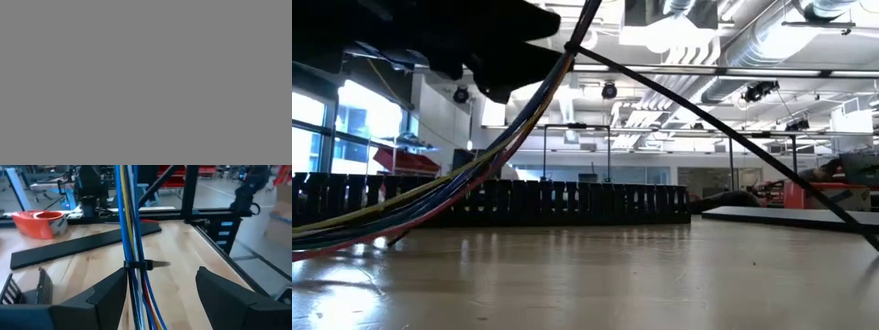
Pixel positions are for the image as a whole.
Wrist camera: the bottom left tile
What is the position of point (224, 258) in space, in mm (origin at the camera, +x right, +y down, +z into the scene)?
(186, 24, 353)

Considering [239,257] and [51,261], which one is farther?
[239,257]

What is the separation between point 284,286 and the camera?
0.708ft

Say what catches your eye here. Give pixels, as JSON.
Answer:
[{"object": "cables", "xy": [130, 220]}, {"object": "black zip tie", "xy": [138, 265]}]

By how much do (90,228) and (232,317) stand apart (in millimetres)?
508

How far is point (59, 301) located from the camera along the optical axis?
0.25 metres

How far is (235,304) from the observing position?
6.3cm

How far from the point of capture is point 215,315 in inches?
3.09

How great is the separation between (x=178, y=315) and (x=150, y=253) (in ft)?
0.58

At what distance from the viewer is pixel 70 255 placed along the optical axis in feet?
1.20

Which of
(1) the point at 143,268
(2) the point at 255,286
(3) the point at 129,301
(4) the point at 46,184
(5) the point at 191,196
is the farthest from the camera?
(4) the point at 46,184

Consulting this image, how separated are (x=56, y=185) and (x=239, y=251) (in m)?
2.23

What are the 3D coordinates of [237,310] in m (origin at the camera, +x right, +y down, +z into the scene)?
(0.039, 0.026, 0.062)

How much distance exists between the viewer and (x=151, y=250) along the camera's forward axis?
0.39m

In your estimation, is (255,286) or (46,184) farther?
(46,184)

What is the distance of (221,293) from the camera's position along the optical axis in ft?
0.24

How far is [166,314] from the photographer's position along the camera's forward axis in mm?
230

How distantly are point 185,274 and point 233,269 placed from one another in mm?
110
